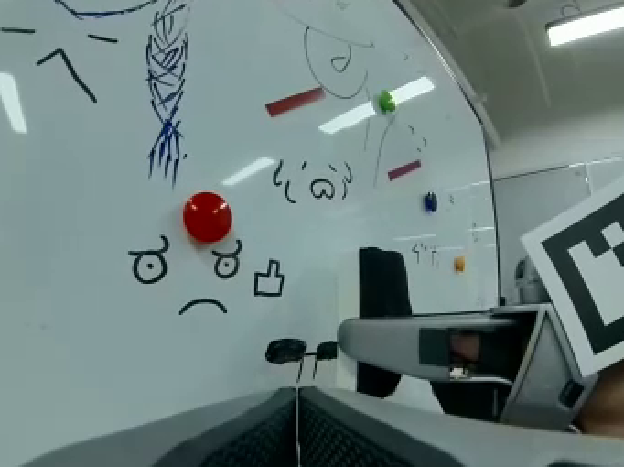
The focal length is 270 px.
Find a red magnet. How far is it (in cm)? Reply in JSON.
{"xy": [205, 213], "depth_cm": 15.1}
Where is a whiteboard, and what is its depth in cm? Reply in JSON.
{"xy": [103, 30], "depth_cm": 11.9}
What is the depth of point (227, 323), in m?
0.166
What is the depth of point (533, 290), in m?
0.107
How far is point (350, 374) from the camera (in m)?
0.176
